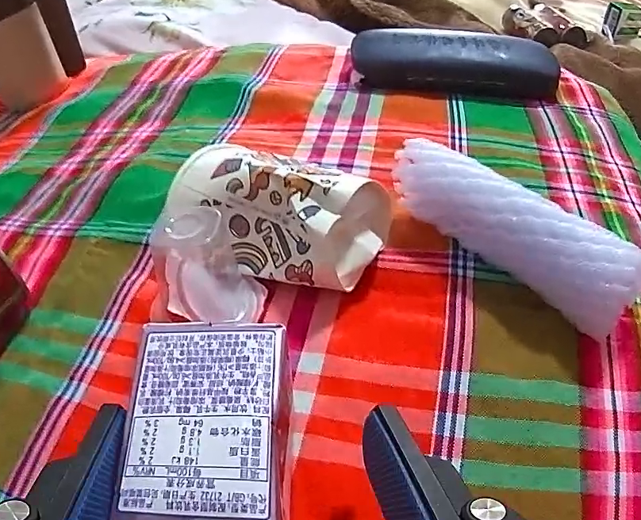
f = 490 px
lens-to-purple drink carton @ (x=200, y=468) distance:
9.0 cm.
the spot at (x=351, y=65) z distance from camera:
31.3 cm.
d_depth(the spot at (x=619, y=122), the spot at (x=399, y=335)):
10.7 cm.
